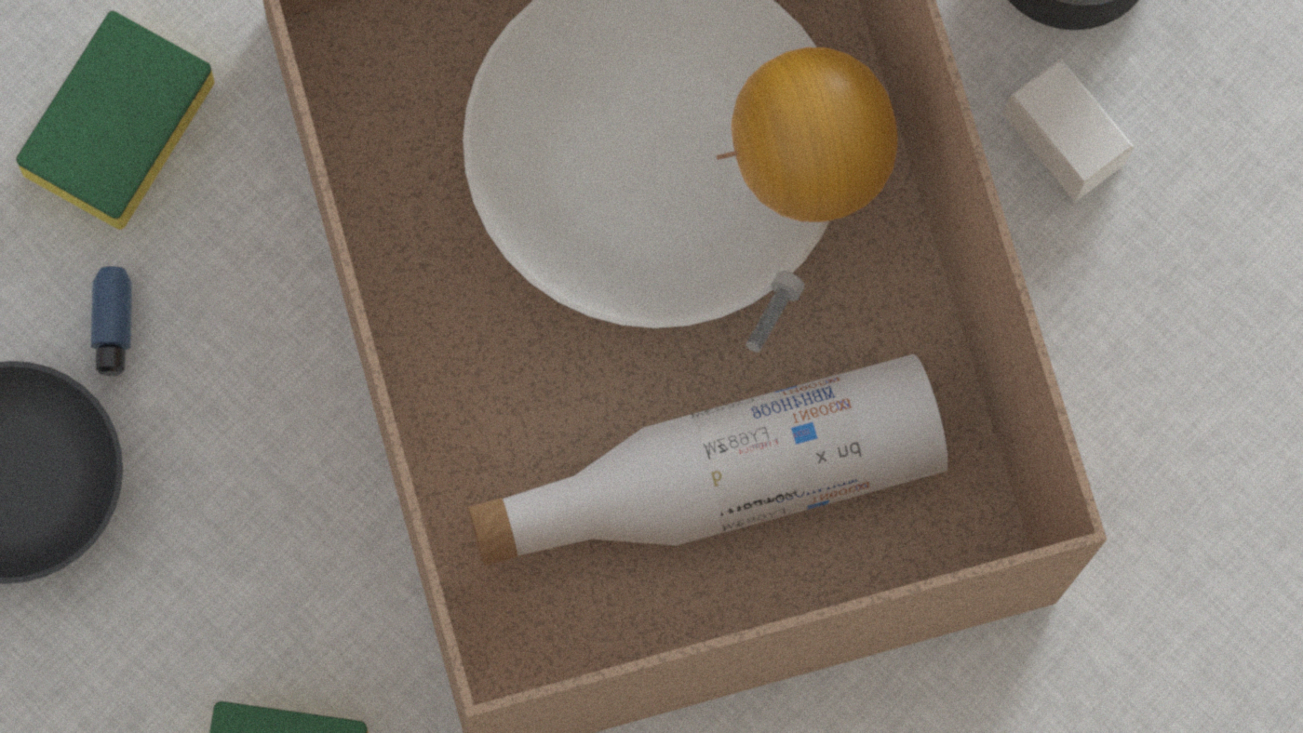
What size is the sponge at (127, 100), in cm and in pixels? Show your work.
Actual size: about 9.6 cm
Edge pixels: (65, 199), (166, 39)
Size in the image = sqrt((166 - 65)^2 + (199 - 39)^2) = 189 px
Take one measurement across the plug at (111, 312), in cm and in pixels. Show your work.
Actual size: about 5.5 cm
Edge pixels: (110, 375), (112, 266)
Size in the image = sqrt((112 - 110)^2 + (375 - 266)^2) = 109 px
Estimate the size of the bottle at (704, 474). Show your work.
Actual size: about 23.2 cm
Edge pixels: (476, 537), (937, 410)
Size in the image = sqrt((937 - 476)^2 + (537 - 410)^2) = 478 px
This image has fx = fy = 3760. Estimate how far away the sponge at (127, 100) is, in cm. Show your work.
Distance from the camera = focal length * actual size / size in the image = 3760 * 9.6 / 189 = 191.0 cm
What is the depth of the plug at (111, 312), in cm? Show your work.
Distance from the camera = focal length * actual size / size in the image = 3760 * 5.5 / 109 = 189.7 cm
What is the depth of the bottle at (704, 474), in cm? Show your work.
Distance from the camera = focal length * actual size / size in the image = 3760 * 23.2 / 478 = 182.5 cm
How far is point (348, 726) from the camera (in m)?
1.80
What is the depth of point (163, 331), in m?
1.88
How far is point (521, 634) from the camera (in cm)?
185.0
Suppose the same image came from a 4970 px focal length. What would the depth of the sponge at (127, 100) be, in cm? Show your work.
Distance from the camera = focal length * actual size / size in the image = 4970 * 9.6 / 189 = 252.4 cm
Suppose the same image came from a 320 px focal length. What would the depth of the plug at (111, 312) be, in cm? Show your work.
Distance from the camera = focal length * actual size / size in the image = 320 * 5.5 / 109 = 16.1 cm
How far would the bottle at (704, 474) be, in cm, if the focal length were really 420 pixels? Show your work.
Distance from the camera = focal length * actual size / size in the image = 420 * 23.2 / 478 = 20.4 cm
